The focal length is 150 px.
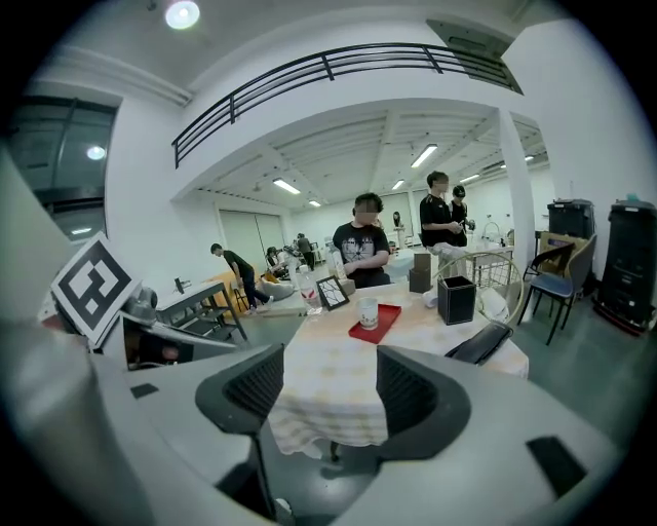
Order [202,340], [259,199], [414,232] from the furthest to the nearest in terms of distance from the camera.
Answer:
1. [414,232]
2. [259,199]
3. [202,340]

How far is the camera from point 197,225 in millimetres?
2454

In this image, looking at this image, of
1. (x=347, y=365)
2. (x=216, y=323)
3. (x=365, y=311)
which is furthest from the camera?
(x=216, y=323)

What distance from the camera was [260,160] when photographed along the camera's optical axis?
230.6 centimetres

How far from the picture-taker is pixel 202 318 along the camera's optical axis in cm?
134.4

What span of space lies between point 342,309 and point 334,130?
2.65 m

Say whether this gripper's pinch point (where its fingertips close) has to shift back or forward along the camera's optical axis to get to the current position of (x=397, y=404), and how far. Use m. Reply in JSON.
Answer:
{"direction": "back", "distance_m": 0.032}

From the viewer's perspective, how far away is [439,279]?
0.41 metres

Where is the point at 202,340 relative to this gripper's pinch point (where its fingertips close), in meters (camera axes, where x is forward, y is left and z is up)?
(0.011, 0.115, -0.018)

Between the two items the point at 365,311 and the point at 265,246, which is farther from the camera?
the point at 265,246

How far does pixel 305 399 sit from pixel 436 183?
2.10 m

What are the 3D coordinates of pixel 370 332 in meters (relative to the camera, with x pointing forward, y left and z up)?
(0.442, -0.125, -0.196)

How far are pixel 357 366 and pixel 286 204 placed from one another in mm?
5772

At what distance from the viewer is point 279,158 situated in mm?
2244

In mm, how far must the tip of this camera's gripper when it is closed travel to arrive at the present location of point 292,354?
379

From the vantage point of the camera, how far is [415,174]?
13.752 feet

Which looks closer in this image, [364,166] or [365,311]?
[365,311]

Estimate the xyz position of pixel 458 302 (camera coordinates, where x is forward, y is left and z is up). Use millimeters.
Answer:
(344, -352, -95)

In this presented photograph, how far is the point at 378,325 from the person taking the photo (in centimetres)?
46.9

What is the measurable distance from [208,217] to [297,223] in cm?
302.5

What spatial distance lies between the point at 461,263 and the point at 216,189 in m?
4.45

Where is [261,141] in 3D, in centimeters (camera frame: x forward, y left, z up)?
(151.5, 83.4, 156.2)

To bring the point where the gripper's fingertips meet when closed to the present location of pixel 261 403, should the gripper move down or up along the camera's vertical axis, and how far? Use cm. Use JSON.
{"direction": "down", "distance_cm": 3.2}

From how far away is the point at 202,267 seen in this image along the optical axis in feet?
8.26

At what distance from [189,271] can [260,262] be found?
7.519ft

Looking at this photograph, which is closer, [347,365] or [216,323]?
[347,365]

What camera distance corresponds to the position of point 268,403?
0.08 metres
